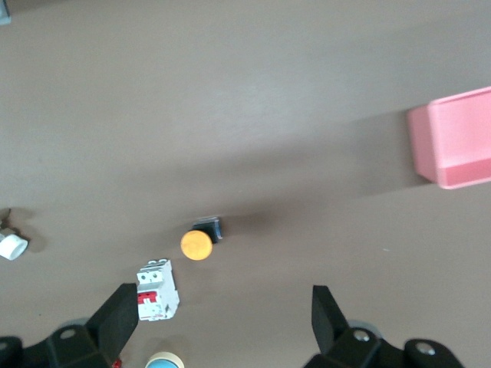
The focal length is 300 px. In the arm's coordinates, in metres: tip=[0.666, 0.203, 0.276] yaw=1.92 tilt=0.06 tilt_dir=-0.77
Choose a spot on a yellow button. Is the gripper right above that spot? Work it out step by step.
Yellow button: at (196, 245)
Going straight down, the gripper lands at: (248, 198)
Error right in the picture ~ -0.062 m
Error up in the picture ~ -0.044 m
Picture right, in the arm's axes = (cos(yaw), sin(yaw)) = (cos(1.92), sin(1.92)) = (-0.342, 0.940)
Picture up, in the arm's axes = (-sin(yaw), cos(yaw)) = (-0.940, -0.342)
Move = error right * picture right + error up * picture up = -0.062 * (-0.342, 0.940) + (-0.044) * (-0.940, -0.342) = (0.063, -0.043) m
Target = tip + move = (0.666, 0.203) + (0.063, -0.043) = (0.729, 0.160) m
Distance to move = sqrt(0.063**2 + (-0.043)**2) = 0.076 m
Lined up (within 0.02 m)? 0.076 >= 0.02, so no
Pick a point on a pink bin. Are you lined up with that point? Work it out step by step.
Pink bin: at (449, 128)
Going straight down, the gripper lands at: (248, 198)
Error right in the picture ~ 0.284 m
Error up in the picture ~ 0.098 m
Picture right, in the arm's axes = (cos(yaw), sin(yaw)) = (cos(1.92), sin(1.92)) = (-0.342, 0.940)
Picture up, in the arm's axes = (-sin(yaw), cos(yaw)) = (-0.940, -0.342)
Move = error right * picture right + error up * picture up = 0.284 * (-0.342, 0.940) + 0.098 * (-0.940, -0.342) = (-0.189, 0.233) m
Target = tip + move = (0.666, 0.203) + (-0.189, 0.233) = (0.477, 0.436) m
Distance to move = sqrt((-0.189)**2 + 0.233**2) = 0.300 m
Lined up (within 0.02 m)? 0.300 >= 0.02, so no
